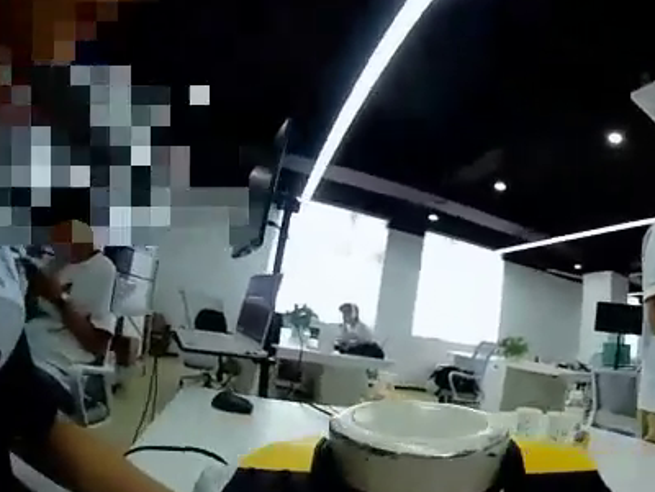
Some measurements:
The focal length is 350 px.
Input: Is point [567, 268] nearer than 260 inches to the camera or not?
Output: yes
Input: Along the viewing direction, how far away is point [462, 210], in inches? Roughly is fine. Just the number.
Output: 173
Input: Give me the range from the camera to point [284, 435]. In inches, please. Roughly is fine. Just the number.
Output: 24
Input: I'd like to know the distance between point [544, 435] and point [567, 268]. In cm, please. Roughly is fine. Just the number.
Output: 546
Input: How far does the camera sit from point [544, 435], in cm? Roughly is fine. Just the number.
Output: 65
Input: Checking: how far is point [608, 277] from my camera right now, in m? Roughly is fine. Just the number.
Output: 4.16
